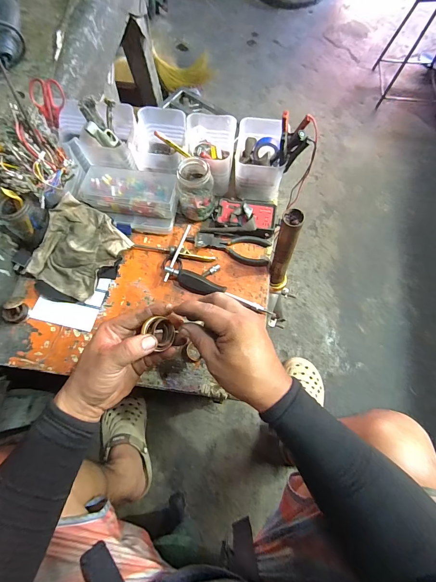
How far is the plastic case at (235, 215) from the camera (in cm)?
52.7
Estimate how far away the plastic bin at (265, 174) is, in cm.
53.1
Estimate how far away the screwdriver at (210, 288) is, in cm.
48.9
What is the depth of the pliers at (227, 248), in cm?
51.9
